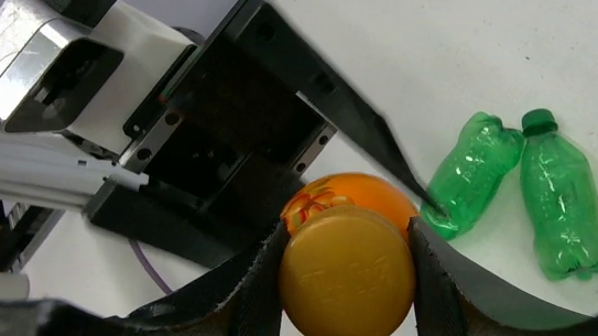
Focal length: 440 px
The distance between the lens and the cap seen at (x=347, y=269) is 11.8 centimeters.
From one end to the other, the green bottle seen at (x=574, y=245) is roughly 16.1 centimeters.
In reality, the green bottle seen at (x=574, y=245) is 5.8 centimeters wide.
